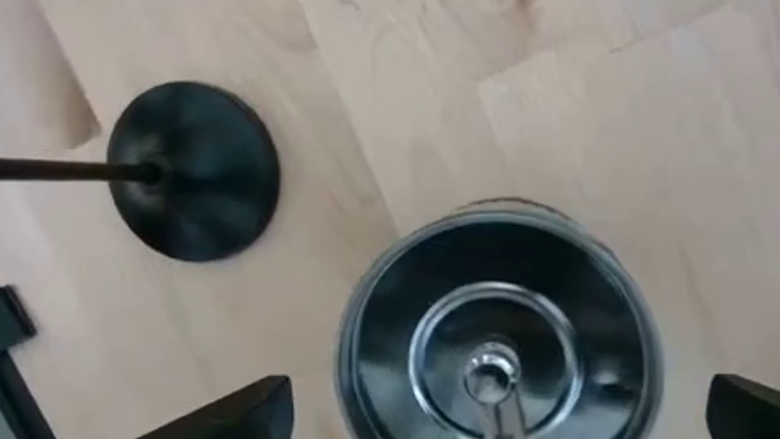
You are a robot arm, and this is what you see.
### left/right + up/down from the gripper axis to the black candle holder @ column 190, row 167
The alignment correction needed for the black candle holder @ column 190, row 167 in the gripper frame is 107 millimetres left and 27 millimetres up.

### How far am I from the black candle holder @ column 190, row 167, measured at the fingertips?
Around 166 millimetres to the black candle holder @ column 190, row 167.

